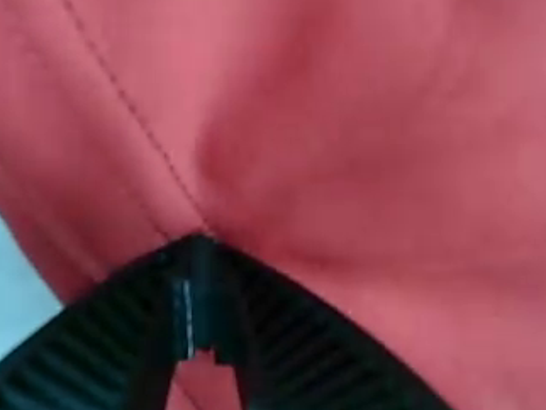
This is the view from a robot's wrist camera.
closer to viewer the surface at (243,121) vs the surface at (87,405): surface at (87,405)
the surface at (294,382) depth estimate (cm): 9.8
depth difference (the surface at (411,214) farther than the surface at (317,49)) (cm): 2.2
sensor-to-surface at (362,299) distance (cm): 15.4
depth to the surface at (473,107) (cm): 13.7
